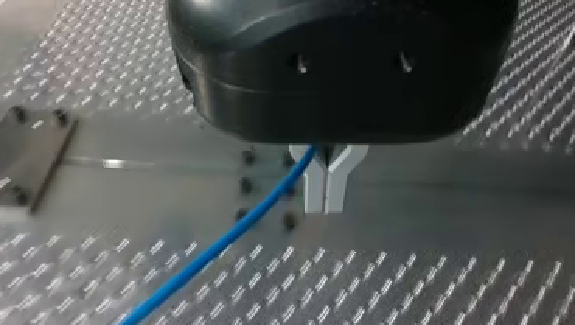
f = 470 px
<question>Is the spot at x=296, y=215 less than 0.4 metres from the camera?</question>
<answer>Yes.</answer>
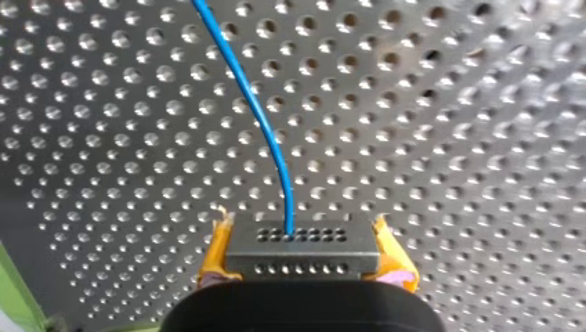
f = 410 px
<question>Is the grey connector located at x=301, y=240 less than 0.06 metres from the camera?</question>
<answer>No.</answer>
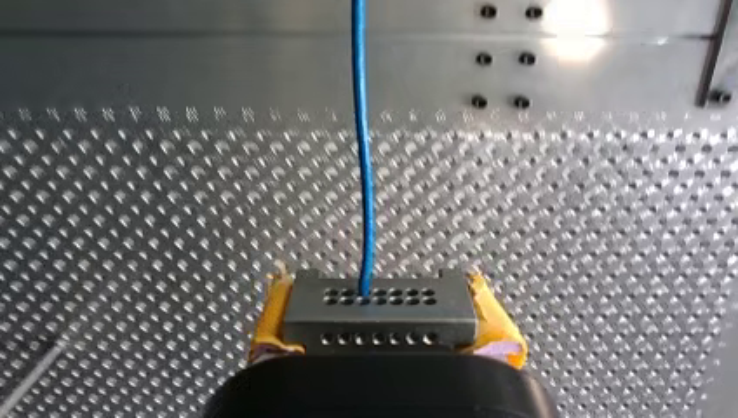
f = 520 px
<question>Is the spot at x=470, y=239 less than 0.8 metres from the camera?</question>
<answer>Yes.</answer>
